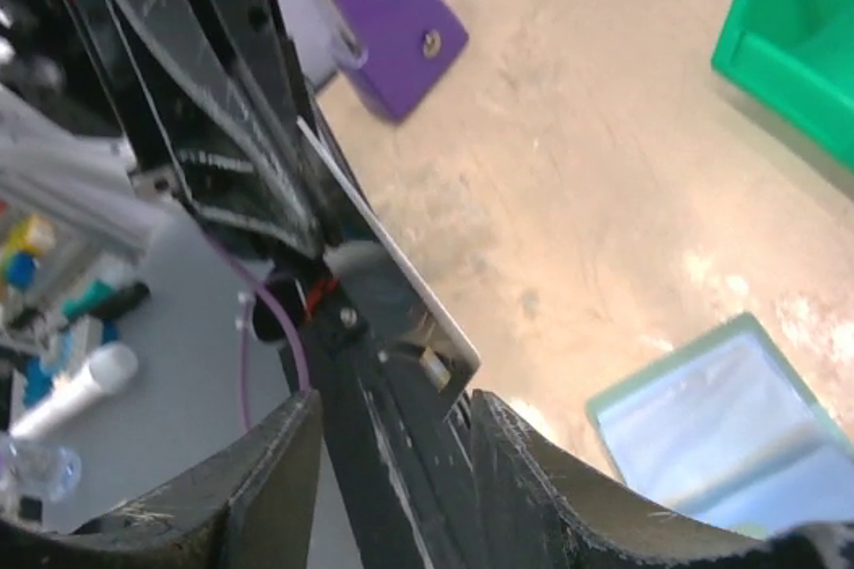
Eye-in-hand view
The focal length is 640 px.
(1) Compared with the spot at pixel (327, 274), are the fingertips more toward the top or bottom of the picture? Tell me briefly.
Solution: The fingertips are closer to the bottom edge than the spot at pixel (327, 274).
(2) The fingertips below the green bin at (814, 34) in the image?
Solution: Yes.
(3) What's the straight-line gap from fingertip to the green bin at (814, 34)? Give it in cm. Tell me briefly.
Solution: 39.4 centimeters, roughly.
